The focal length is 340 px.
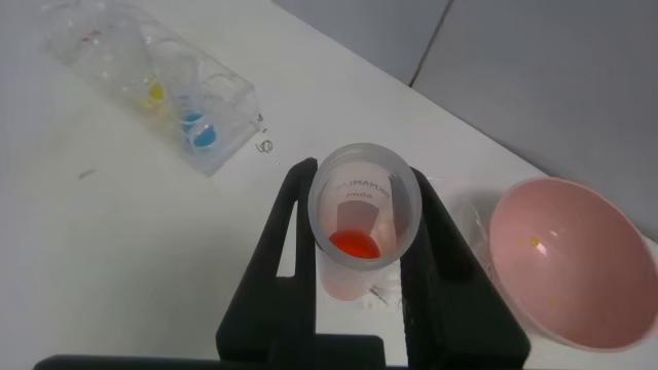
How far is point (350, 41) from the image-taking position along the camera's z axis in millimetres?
450

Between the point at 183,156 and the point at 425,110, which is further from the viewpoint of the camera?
the point at 425,110

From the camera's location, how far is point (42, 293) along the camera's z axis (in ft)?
0.959

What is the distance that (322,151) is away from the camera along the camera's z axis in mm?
386

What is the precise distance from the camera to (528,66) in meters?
0.329

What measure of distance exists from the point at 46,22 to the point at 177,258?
14.88 inches

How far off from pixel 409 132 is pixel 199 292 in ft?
0.965

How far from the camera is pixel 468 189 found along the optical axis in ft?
1.264

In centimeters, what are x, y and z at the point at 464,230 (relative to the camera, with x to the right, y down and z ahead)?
(14.9, 4.6, 36.2)

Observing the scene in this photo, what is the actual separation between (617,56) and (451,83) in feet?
0.504

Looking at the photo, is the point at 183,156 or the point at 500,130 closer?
the point at 183,156

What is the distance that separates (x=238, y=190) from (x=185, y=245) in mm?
75

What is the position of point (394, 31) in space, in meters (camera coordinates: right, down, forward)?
(0.080, -0.188, 0.396)

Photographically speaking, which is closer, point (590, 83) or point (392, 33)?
point (590, 83)

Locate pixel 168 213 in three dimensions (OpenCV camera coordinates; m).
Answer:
(-0.160, 0.025, 0.335)

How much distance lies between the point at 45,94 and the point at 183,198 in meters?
0.218

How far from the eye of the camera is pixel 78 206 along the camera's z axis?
12.97 inches

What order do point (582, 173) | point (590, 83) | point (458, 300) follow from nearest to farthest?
point (458, 300), point (590, 83), point (582, 173)

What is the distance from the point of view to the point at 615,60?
0.924ft

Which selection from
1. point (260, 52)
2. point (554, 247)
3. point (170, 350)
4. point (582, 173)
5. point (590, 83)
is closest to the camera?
point (170, 350)

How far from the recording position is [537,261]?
345 mm

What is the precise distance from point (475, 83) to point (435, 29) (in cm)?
7.6

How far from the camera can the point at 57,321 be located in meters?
0.284
